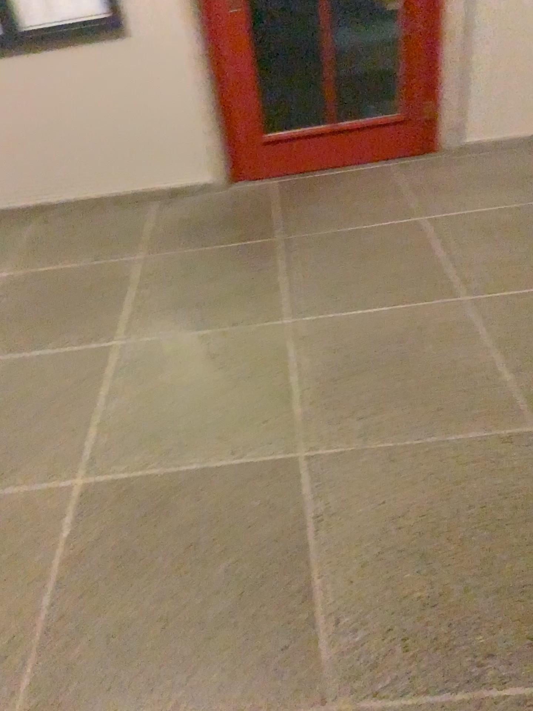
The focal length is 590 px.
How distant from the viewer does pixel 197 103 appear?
3.13 meters

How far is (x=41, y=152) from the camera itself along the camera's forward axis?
3.22 meters

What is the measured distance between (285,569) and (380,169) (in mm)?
2469

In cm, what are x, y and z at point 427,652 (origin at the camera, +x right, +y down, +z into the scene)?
(35, 66, 127)

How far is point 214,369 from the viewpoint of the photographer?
6.96ft

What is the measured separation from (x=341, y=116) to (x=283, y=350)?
1.70 meters

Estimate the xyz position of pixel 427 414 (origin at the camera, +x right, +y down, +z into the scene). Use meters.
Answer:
(0.50, 0.20, 1.81)

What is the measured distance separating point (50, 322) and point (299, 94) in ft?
5.84

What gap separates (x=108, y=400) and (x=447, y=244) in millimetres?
1582

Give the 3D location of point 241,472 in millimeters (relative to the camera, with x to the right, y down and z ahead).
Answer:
(-70, 365, 1729)

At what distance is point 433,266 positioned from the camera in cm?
246

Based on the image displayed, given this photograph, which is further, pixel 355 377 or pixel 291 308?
pixel 291 308

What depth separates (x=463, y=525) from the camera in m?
1.50

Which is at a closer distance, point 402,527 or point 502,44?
point 402,527

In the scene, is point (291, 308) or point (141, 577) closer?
point (141, 577)

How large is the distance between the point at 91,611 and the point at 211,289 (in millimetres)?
1440

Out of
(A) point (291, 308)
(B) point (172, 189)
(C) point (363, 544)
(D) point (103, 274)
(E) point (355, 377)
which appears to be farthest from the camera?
(B) point (172, 189)

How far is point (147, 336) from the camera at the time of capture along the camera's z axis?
2.33 m

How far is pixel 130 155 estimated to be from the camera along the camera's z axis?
325cm

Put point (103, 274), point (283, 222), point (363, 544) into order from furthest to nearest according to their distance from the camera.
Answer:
point (283, 222), point (103, 274), point (363, 544)

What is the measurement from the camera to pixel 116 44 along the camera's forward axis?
2.93 metres

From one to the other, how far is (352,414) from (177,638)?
833 mm

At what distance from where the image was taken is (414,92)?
10.2 feet
